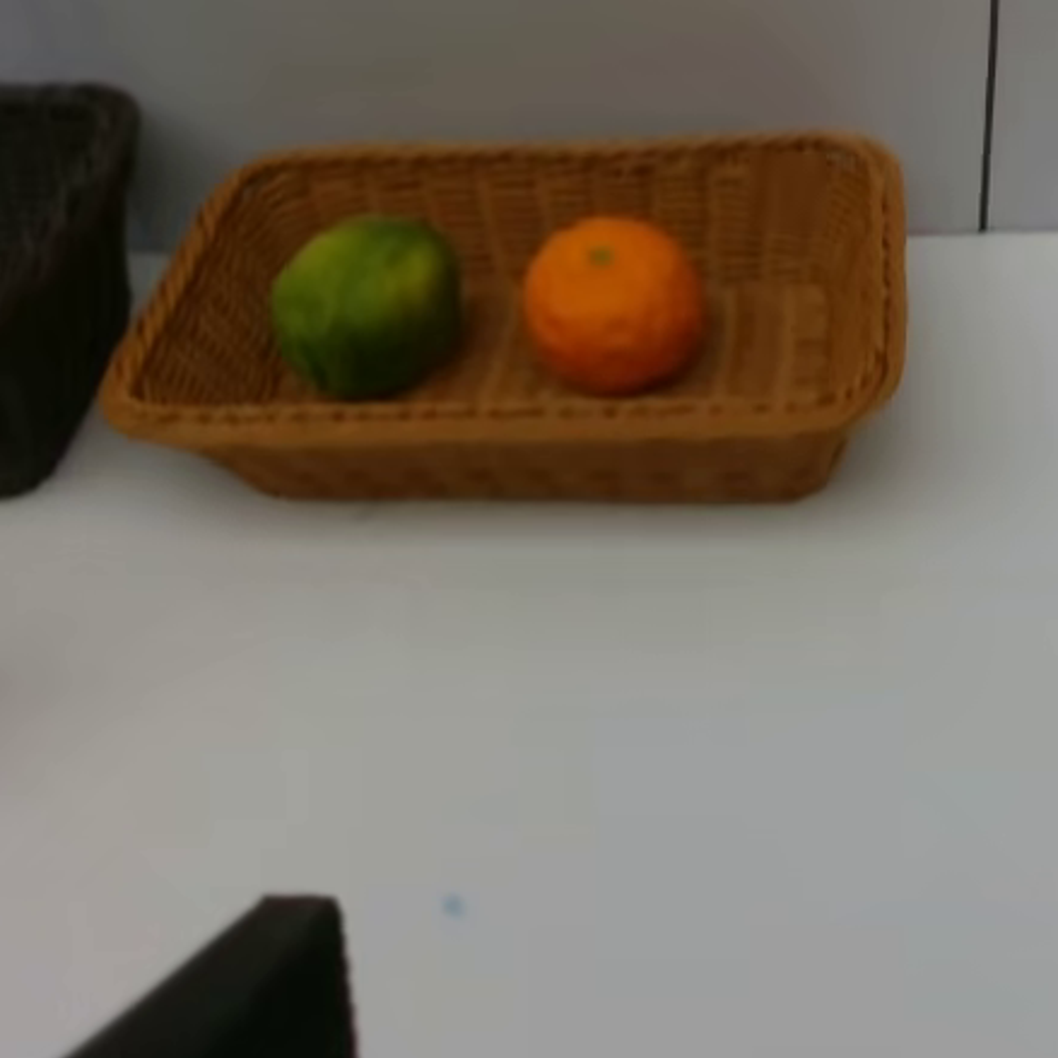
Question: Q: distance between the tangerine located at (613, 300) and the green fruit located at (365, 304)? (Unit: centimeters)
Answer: 9.6 cm

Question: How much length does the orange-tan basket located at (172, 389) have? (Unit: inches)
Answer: 11.5 in

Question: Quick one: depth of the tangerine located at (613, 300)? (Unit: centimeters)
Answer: 56.4 cm

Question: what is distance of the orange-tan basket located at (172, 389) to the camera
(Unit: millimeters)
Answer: 561 mm

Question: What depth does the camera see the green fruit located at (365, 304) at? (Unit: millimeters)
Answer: 567 mm

